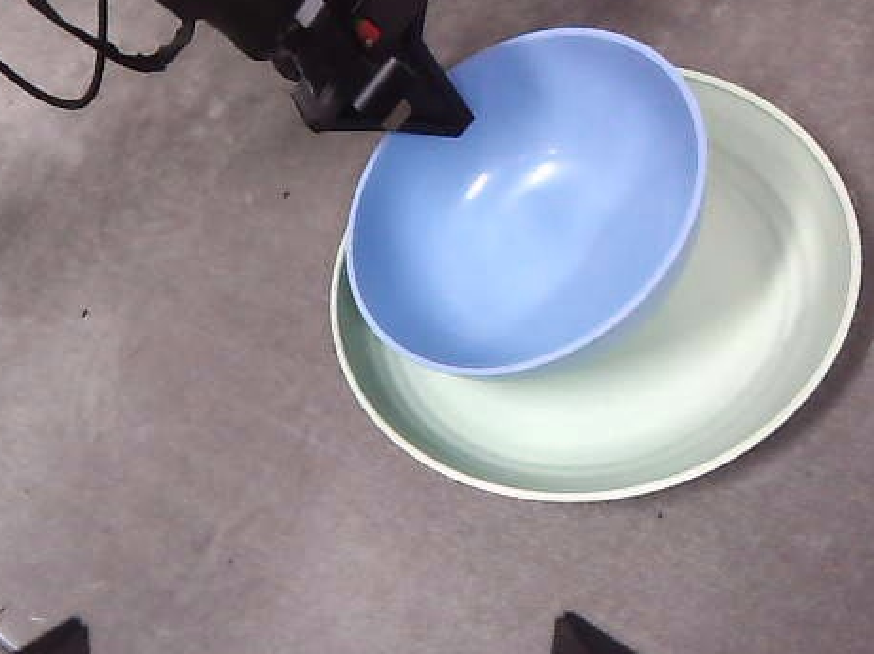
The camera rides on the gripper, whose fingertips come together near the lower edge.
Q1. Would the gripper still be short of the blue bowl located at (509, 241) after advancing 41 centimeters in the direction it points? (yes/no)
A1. No

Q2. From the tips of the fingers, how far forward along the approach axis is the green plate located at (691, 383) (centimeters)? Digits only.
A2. 21.3

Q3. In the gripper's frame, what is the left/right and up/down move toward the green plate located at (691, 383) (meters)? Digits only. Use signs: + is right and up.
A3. 0.143, -0.028

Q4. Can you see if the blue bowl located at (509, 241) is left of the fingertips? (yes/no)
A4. No

